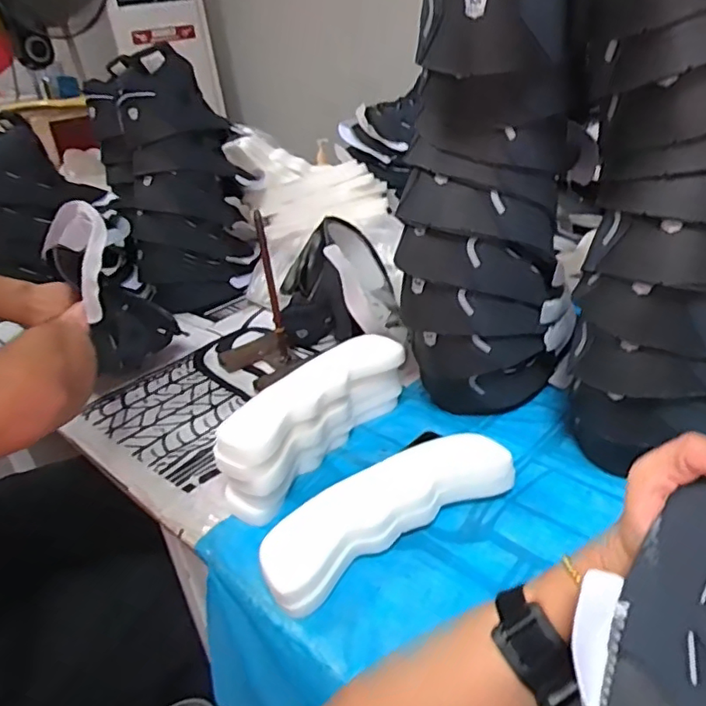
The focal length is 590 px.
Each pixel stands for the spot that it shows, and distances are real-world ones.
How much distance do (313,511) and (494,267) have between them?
1.025ft

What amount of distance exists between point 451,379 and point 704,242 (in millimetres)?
304

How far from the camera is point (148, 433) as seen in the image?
2.690 ft

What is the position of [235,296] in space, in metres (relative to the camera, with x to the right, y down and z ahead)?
(-0.247, -0.118, 1.227)

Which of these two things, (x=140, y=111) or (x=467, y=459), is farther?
(x=140, y=111)

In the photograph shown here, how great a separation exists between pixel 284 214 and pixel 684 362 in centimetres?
89.3

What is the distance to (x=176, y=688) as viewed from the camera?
0.848 metres

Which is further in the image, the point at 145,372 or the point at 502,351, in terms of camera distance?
the point at 145,372

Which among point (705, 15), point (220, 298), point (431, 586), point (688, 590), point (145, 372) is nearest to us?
point (688, 590)

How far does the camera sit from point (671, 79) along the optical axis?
1.457 feet

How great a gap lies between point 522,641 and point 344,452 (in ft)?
1.221

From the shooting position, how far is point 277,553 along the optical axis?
52.9 centimetres

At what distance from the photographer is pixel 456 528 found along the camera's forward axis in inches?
22.83

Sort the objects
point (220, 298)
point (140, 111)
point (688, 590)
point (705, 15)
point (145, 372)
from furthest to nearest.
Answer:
1. point (220, 298)
2. point (140, 111)
3. point (145, 372)
4. point (705, 15)
5. point (688, 590)

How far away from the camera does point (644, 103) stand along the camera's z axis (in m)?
0.471

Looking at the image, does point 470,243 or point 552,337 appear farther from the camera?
point 552,337

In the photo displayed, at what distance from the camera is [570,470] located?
0.636m

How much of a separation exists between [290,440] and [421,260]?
24.1 centimetres

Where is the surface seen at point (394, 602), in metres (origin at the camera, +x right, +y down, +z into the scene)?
(0.037, 0.222, 0.521)

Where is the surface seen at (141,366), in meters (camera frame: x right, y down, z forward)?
(-0.356, 0.023, 0.985)

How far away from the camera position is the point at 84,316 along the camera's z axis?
812 mm

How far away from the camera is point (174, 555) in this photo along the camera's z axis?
29.30 inches

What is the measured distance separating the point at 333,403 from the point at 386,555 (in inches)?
7.50
